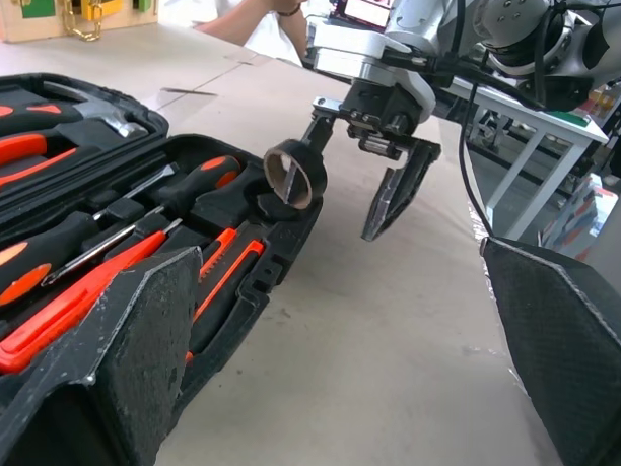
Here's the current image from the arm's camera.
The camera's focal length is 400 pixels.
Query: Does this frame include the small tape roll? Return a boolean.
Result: true
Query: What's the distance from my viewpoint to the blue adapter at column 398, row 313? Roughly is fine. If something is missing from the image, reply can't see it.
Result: can't see it
